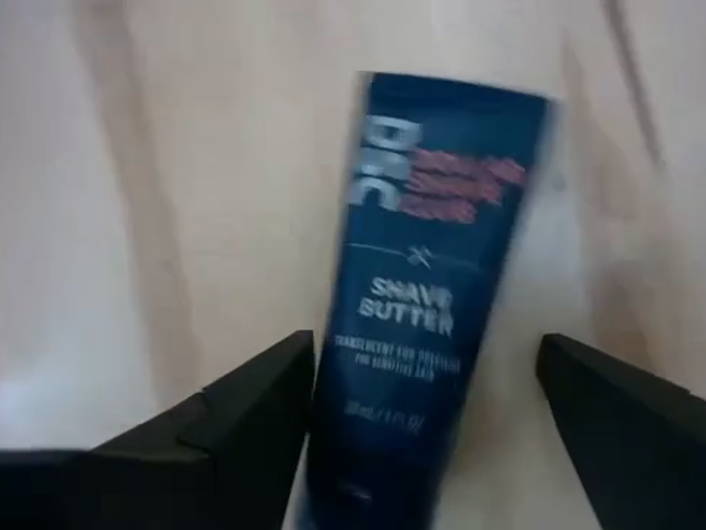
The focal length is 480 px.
For alignment with the dark blue tube at column 419, row 295, how should the TCP move across and up or down in its own frame? (in inches)
=> left 0.2 in, then up 0.8 in
Find the distance between the dark blue tube at column 419, row 295 and the camera. (in inches)
=> 3.6 in
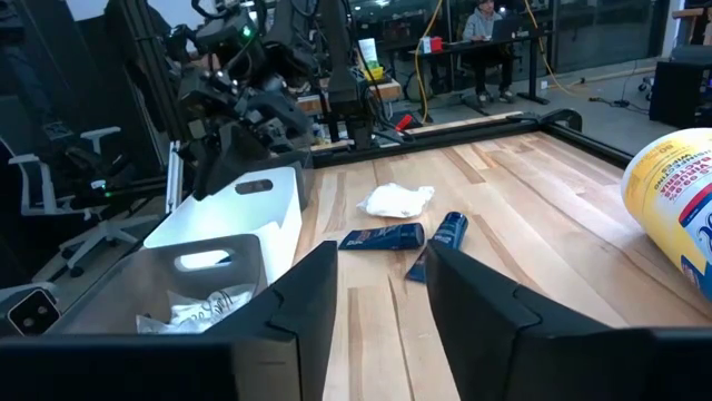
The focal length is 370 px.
Find the distance between the yellow-and-white canister at column 673, row 206 and the camera. (in inches)
=> 11.1 in
